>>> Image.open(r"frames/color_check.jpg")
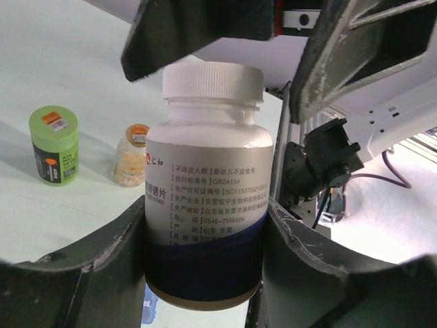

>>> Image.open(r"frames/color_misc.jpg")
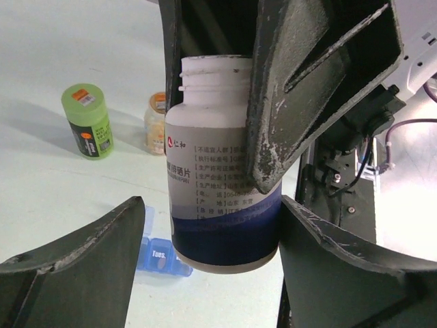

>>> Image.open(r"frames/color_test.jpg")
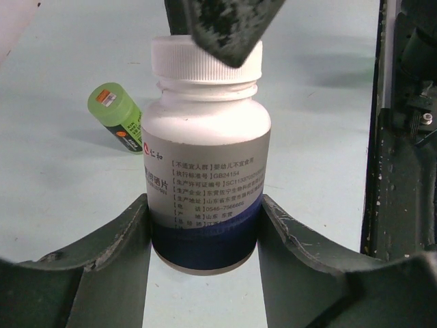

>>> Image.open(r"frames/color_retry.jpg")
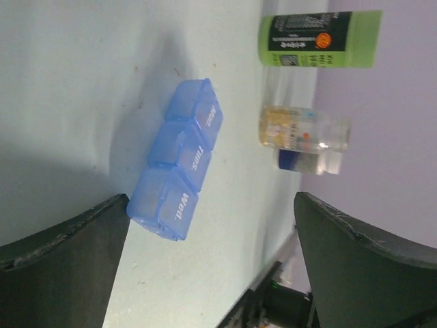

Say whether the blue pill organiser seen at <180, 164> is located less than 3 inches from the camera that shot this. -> No.
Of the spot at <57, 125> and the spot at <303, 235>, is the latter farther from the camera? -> Yes.
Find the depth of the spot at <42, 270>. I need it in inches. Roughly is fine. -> 3
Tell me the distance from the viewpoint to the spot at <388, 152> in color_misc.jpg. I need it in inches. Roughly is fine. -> 21
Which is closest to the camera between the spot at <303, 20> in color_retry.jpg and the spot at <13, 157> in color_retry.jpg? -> spot at <13, 157> in color_retry.jpg
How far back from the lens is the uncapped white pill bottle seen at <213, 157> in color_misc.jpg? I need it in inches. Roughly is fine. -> 4
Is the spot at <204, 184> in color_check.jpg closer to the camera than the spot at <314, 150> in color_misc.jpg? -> Yes.
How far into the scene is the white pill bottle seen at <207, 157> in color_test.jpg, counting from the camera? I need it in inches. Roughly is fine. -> 4
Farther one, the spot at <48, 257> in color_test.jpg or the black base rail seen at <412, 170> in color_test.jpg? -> black base rail seen at <412, 170> in color_test.jpg
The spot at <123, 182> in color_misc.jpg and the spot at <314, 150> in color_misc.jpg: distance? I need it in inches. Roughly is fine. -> 12
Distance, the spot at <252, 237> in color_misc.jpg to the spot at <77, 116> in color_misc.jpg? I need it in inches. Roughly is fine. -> 12
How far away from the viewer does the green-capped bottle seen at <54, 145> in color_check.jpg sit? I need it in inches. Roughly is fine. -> 13
